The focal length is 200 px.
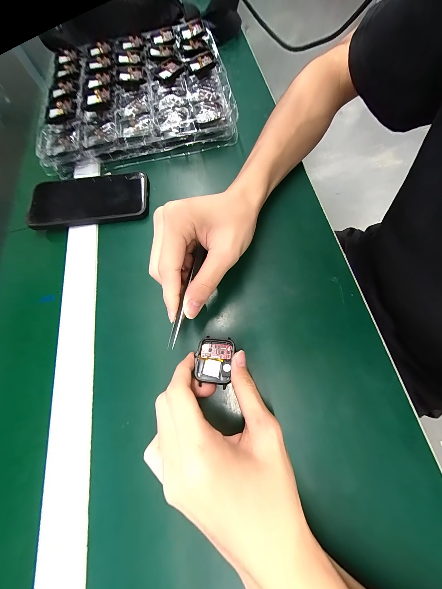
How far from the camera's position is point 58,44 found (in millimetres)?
392

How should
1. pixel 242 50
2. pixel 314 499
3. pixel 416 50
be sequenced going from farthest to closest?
pixel 242 50
pixel 416 50
pixel 314 499

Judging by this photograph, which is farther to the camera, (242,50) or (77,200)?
(242,50)

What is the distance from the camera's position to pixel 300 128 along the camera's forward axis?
0.802 ft

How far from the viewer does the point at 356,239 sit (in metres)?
0.431

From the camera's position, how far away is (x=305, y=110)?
0.806 ft

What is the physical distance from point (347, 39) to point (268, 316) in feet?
1.185

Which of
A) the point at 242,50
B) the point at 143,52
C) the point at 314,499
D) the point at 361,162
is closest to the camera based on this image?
the point at 314,499

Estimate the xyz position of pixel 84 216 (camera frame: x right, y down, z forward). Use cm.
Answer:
(-18.0, -10.3, 26.8)

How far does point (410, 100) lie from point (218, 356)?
0.395m

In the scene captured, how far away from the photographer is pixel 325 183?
1181 millimetres

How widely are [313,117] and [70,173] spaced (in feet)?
1.151

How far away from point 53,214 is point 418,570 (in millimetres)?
493

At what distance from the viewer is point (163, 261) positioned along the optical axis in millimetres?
169

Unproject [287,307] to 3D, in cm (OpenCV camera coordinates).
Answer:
(7.4, 1.5, 22.6)

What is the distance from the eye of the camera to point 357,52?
0.241 metres

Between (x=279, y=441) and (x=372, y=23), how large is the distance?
436mm

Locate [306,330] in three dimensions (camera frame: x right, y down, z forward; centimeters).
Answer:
(9.0, 3.9, 21.5)

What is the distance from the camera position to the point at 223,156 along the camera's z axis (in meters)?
0.317

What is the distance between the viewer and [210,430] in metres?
0.138

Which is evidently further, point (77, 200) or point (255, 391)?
point (77, 200)

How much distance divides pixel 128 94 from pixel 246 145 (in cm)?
20.2

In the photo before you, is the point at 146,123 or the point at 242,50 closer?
the point at 146,123
